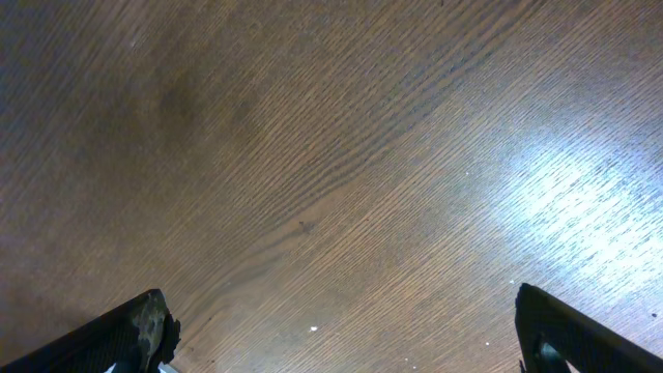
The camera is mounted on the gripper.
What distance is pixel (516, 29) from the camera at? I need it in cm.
20.0 cm
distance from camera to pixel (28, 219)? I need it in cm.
25.4 cm
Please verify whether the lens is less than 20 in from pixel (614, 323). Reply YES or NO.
YES
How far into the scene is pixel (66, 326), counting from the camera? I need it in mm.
278 mm
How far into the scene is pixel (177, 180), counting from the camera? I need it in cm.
23.8 cm
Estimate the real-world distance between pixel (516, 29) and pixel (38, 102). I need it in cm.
31.7 cm
